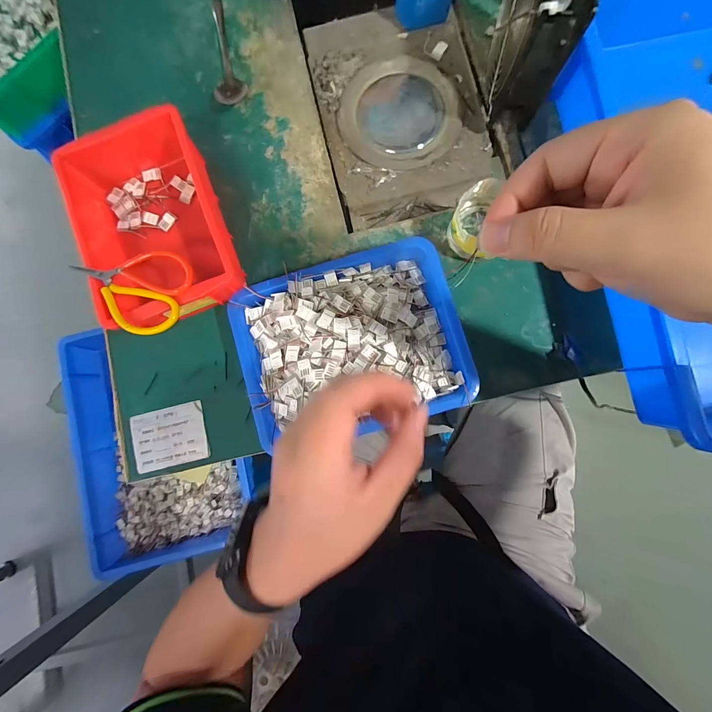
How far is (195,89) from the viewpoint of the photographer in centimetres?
38.1

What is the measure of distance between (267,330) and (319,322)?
0.05 metres

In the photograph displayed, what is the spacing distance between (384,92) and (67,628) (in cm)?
88.9

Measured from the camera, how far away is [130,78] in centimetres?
38.0

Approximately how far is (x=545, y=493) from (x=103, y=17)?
0.82 m

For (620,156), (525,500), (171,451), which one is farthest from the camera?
(525,500)

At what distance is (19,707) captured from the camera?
0.79 metres

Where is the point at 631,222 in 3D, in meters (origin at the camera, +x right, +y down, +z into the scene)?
(0.108, -0.052, 0.130)

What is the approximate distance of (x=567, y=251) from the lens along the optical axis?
5.55 inches

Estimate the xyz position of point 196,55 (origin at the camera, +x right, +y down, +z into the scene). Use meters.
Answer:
(-0.185, -0.347, 0.385)

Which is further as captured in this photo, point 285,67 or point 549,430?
point 549,430

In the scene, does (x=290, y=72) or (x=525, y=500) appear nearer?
(x=290, y=72)

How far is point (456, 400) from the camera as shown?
31.6cm

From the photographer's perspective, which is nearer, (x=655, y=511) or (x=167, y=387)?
(x=167, y=387)

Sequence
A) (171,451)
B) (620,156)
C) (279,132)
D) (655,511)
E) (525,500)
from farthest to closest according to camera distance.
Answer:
(655,511)
(525,500)
(279,132)
(171,451)
(620,156)

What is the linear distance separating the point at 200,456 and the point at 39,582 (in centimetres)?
102.7

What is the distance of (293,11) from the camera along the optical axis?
0.39m

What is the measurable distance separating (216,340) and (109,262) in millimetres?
127

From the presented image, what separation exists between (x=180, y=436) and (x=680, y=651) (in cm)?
93.4

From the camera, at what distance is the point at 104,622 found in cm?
92.1

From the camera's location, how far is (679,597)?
623 millimetres

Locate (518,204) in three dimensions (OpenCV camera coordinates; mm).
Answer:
(82, -76, 167)

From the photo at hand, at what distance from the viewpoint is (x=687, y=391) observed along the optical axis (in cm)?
26.0
